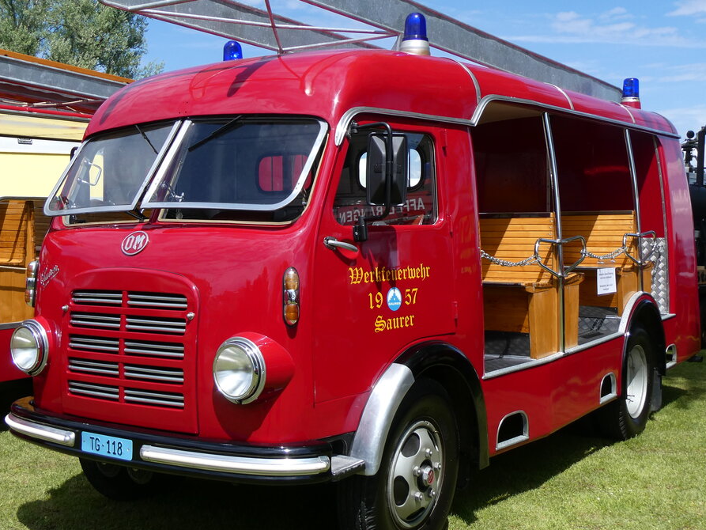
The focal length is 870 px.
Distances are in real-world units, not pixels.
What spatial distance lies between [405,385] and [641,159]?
183 inches

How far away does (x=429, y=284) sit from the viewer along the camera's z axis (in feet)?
15.4

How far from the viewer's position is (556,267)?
242 inches

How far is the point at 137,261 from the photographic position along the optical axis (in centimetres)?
420

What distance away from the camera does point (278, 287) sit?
3.89 metres

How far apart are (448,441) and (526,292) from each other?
1.54 meters

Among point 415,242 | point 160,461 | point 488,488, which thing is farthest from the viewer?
point 488,488

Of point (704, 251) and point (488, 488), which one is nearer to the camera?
point (488, 488)

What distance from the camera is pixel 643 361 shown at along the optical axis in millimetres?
7518

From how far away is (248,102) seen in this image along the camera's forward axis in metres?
4.41

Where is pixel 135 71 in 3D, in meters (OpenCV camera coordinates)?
(-9.08, -8.08, 35.99)

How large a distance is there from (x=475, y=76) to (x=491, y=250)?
1589 mm

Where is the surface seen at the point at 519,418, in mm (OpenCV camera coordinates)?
(1043, 957, 5523)

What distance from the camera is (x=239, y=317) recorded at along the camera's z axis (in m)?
3.92

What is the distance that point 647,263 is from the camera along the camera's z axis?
7.59 meters

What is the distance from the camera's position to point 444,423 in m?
4.74

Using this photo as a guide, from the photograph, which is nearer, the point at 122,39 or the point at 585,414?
the point at 585,414

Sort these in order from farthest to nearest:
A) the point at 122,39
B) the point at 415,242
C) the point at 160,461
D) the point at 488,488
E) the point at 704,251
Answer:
the point at 122,39
the point at 704,251
the point at 488,488
the point at 415,242
the point at 160,461

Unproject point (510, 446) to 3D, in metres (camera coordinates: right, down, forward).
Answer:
(0.93, 1.08, 5.24)

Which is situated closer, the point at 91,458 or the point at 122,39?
the point at 91,458

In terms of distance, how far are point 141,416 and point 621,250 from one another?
460cm

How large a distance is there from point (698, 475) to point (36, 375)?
437cm

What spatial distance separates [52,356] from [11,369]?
3.08m
